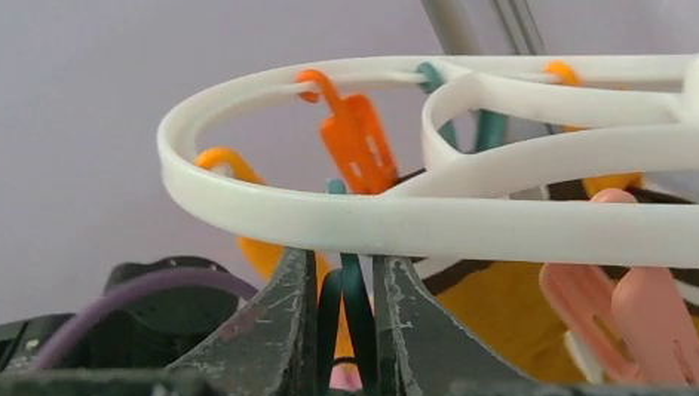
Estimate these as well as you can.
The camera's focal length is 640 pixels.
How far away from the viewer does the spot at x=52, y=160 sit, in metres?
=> Around 0.722 m.
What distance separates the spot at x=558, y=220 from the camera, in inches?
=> Around 5.0 in.
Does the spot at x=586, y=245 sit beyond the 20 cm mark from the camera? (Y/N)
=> N.
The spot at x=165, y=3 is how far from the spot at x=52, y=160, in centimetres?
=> Around 21.6 cm.
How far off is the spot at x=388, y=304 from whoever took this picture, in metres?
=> Around 0.102 m.
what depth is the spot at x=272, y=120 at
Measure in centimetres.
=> Around 76.0 cm.
